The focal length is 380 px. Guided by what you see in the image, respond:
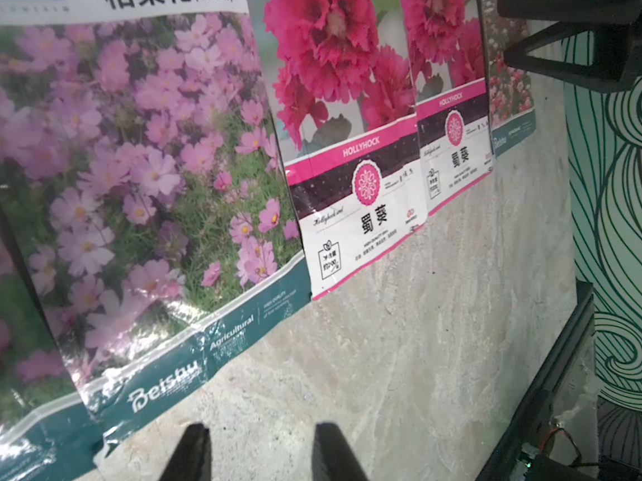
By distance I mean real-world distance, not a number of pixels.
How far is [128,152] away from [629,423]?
2.527ft

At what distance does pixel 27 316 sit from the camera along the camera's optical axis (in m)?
0.10

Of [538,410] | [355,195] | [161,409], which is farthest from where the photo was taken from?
[538,410]

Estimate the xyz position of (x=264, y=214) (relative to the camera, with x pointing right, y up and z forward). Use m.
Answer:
(-0.026, 0.011, 0.167)

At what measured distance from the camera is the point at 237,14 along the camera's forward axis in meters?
0.15

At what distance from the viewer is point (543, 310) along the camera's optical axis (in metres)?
0.46

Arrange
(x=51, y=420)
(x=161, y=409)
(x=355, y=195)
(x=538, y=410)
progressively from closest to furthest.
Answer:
(x=51, y=420), (x=161, y=409), (x=355, y=195), (x=538, y=410)

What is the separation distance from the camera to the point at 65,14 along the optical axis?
0.341ft

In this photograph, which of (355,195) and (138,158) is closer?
(138,158)

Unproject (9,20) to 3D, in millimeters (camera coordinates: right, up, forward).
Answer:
(-90, 60, 94)

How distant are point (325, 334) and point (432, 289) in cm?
10.8

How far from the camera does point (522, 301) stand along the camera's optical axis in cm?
41.1

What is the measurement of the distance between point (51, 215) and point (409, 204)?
0.20 metres

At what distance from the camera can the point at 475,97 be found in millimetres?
313

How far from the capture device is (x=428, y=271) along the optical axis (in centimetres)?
27.9

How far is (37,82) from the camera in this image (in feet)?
0.33

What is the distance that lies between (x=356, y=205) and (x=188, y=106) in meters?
0.11

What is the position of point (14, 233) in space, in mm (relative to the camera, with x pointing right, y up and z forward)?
(-91, 2, 98)

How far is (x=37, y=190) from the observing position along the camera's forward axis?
0.10 m

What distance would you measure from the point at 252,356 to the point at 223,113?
102 mm

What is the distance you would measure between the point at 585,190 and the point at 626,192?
0.04 meters

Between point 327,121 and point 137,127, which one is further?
point 327,121

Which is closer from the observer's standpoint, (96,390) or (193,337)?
(96,390)
